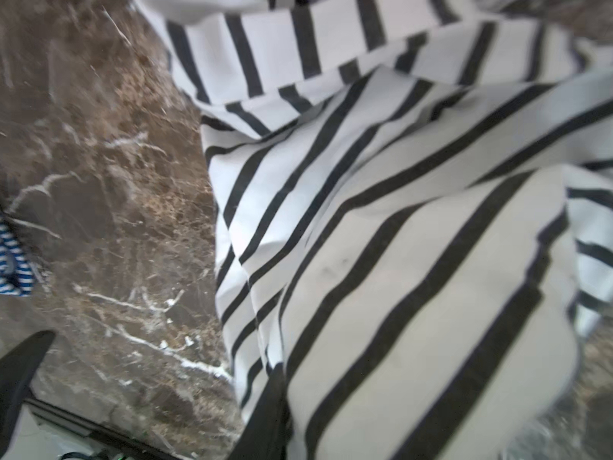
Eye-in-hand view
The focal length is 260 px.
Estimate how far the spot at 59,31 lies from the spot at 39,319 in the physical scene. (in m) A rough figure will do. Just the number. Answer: 0.35
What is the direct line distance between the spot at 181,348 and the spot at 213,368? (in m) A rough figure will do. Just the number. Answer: 0.04
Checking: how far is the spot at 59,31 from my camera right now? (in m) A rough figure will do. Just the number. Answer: 0.18
